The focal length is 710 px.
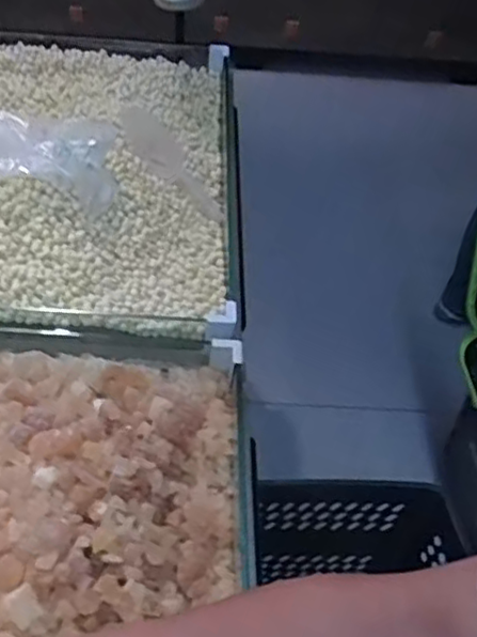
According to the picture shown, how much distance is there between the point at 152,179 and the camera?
116.1 cm

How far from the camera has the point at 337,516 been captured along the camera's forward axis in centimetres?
123.2

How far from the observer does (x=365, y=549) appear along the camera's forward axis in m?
1.320

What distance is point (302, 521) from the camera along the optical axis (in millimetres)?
1232

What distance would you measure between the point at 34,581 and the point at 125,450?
0.588 feet

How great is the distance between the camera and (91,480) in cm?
76.8

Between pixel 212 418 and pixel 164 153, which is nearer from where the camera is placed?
pixel 212 418

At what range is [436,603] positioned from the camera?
0.382m

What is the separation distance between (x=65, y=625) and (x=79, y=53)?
1.097 m

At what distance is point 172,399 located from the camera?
89.0 cm

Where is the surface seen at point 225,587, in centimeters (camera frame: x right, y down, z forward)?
(-1.4, 29.1, 76.7)

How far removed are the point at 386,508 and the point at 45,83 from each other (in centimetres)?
98.9

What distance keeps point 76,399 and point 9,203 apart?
34.3 centimetres

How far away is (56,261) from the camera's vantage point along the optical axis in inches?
39.37

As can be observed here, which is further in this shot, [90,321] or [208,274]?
[208,274]

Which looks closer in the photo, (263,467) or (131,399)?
(131,399)

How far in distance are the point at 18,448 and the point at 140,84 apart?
80.7cm

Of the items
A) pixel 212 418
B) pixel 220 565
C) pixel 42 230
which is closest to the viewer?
pixel 220 565

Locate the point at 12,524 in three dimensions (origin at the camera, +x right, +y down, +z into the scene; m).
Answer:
(-0.243, 0.221, 0.743)

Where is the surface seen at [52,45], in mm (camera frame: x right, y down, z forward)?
(-370, -543, 1389)

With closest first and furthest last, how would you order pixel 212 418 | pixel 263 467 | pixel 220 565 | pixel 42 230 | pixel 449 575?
pixel 449 575
pixel 220 565
pixel 212 418
pixel 42 230
pixel 263 467

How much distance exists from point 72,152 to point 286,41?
1.991 m

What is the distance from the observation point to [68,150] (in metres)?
1.027
